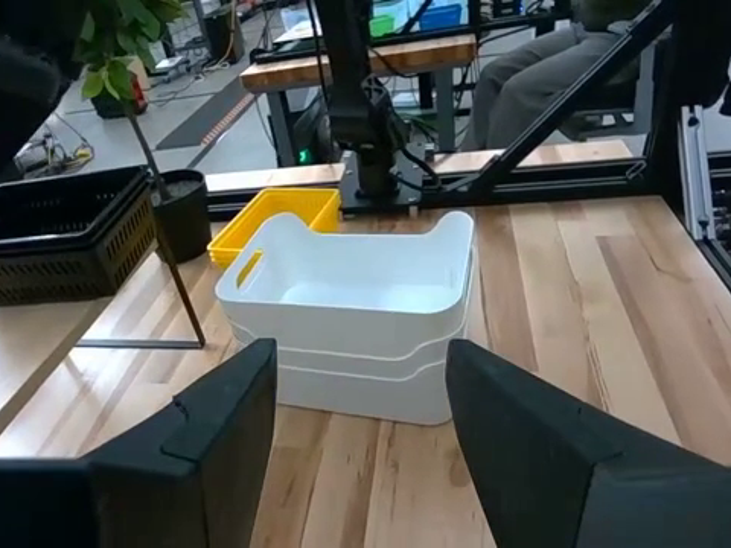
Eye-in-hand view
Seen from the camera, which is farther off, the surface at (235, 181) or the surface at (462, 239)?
the surface at (235, 181)
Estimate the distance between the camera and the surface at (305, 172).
87.2 centimetres
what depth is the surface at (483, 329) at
50.1 centimetres
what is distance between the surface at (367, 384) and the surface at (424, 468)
7.6 centimetres
